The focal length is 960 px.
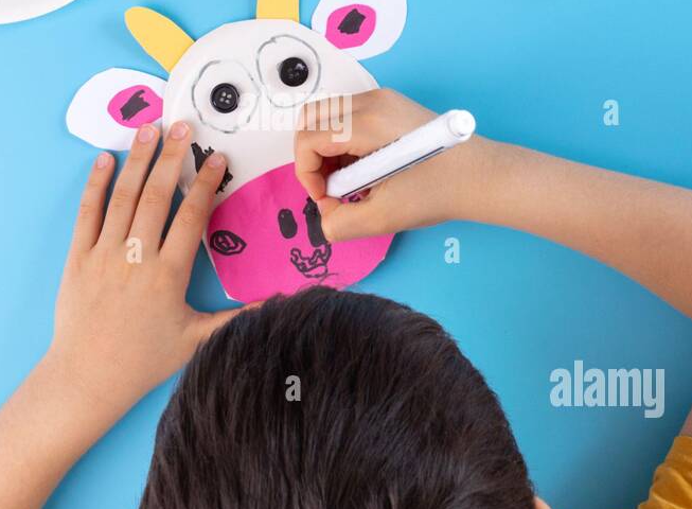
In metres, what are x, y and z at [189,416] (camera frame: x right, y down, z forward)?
(-0.08, 0.08, 0.47)

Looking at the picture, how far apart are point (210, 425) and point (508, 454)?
0.49 ft

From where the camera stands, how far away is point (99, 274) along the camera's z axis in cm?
65

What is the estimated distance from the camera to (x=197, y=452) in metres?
0.46

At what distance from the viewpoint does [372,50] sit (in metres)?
0.66

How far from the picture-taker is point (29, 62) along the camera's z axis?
65cm

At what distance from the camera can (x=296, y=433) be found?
0.44 meters

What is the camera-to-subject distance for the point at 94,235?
0.66m

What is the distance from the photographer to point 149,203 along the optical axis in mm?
643

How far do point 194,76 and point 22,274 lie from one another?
19 cm

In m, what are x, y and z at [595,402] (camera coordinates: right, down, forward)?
(0.18, 0.10, 0.71)

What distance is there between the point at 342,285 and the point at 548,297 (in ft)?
0.48

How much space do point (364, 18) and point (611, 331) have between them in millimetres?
283

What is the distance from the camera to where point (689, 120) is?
2.27 feet

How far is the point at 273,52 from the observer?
0.65 meters

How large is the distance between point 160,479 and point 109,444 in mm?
239

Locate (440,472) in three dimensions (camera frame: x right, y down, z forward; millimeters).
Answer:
(42, 98, 453)

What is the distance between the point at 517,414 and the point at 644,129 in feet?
0.72
